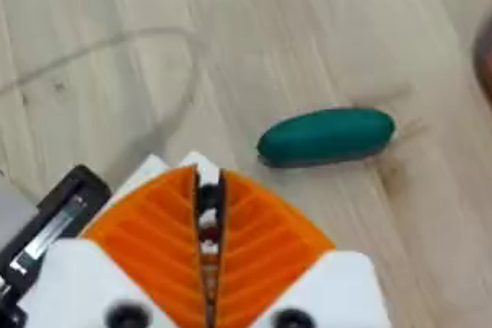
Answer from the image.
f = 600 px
(1) Width of the dark green vegetable please.
Options: 8 cm | 2 cm | 1 cm | 4 cm
Solution: 4 cm
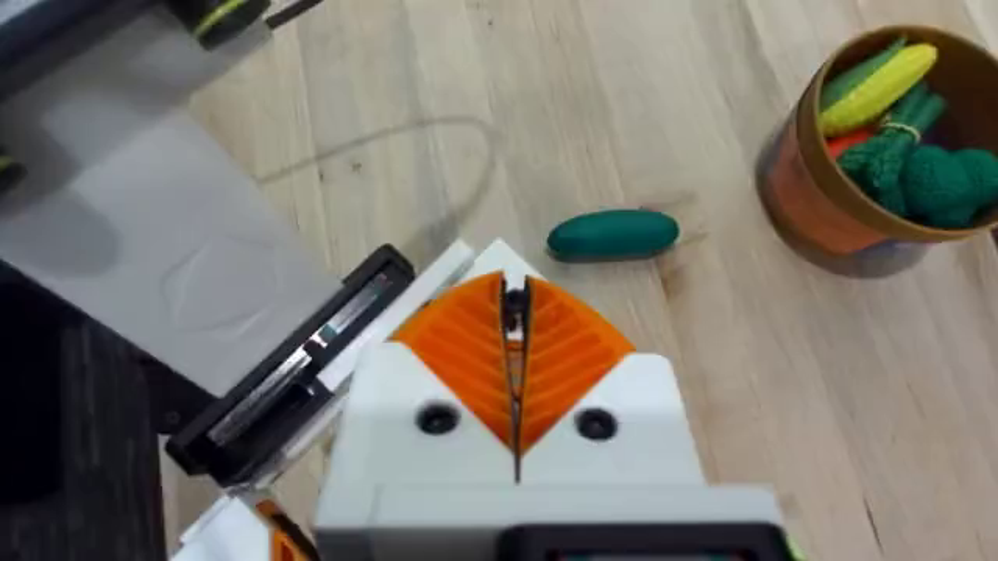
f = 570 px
(2) Width of the green vegetable please.
Options: 2 cm | 4 cm
Solution: 4 cm
